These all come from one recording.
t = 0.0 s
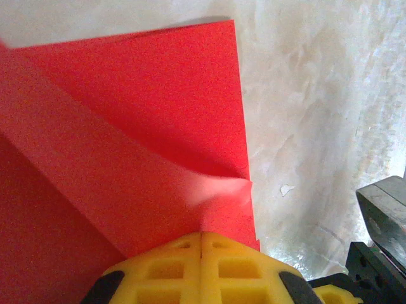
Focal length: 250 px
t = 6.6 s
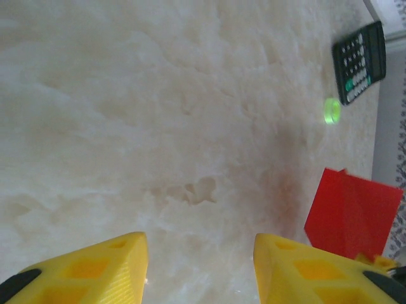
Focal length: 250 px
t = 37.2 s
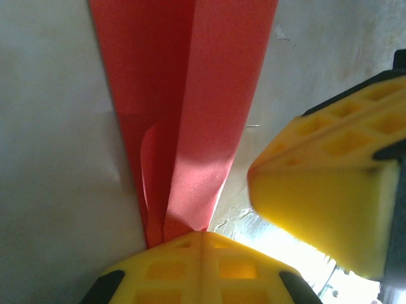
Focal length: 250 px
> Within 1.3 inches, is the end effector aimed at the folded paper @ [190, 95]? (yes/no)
No
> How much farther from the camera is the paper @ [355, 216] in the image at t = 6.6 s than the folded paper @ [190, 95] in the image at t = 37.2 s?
9.2 inches
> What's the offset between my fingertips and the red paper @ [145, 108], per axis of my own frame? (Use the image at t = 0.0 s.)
0.6 inches to the left / 2.1 inches up / 0.1 inches back
